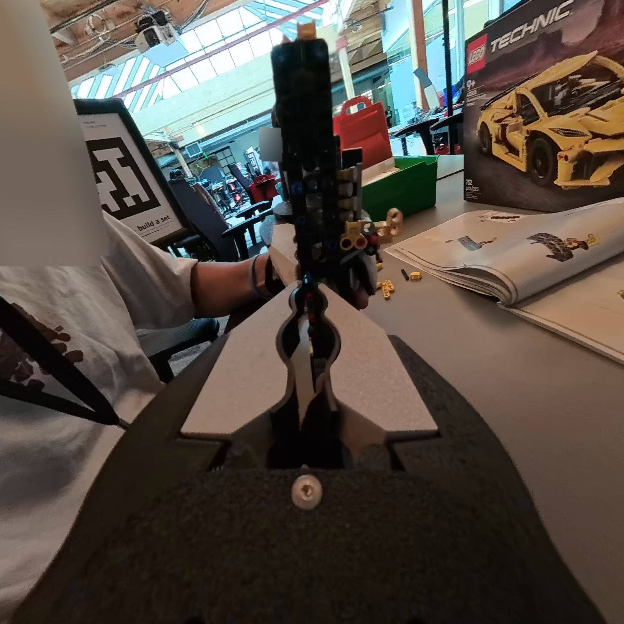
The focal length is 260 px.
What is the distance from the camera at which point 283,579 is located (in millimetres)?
40

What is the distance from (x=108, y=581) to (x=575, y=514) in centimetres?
21.0

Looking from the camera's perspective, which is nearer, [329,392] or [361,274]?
[329,392]

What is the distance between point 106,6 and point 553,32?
17.812ft

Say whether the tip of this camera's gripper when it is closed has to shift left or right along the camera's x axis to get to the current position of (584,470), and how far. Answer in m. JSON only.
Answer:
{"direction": "right", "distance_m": 0.161}

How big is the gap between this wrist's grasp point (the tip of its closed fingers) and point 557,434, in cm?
18.9

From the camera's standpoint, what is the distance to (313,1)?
4.80m

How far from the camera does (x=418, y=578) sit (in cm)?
4.0

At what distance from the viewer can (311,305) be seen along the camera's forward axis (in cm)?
13.7

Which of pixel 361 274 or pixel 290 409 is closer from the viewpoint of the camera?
pixel 290 409

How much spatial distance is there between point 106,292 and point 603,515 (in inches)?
18.71

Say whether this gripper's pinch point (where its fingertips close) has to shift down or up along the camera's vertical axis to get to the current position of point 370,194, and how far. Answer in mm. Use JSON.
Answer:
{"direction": "up", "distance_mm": 236}

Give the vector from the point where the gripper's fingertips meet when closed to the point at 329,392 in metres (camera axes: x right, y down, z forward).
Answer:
(0.006, 0.038, -0.078)

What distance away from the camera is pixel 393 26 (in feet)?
16.31

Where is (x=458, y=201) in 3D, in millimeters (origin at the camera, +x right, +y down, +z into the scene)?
(322, -242, 577)

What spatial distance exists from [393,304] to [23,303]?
1.275 feet

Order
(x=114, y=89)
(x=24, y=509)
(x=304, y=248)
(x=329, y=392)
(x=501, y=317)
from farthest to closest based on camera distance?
(x=114, y=89) → (x=501, y=317) → (x=24, y=509) → (x=304, y=248) → (x=329, y=392)

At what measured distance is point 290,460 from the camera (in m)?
0.21

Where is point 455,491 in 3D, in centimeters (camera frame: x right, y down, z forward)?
(2.9, 3.6, 5.3)

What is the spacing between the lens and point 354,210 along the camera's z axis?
0.526ft

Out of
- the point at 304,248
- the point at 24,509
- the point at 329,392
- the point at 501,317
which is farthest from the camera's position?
the point at 501,317

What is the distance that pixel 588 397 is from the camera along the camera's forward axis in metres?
0.18

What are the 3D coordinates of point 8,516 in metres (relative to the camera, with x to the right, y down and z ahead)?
(-0.216, 0.145, 0.186)

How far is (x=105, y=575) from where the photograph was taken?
4.0cm

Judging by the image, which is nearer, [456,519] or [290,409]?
[456,519]

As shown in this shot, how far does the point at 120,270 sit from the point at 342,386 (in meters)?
0.41

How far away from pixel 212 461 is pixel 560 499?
0.20 m
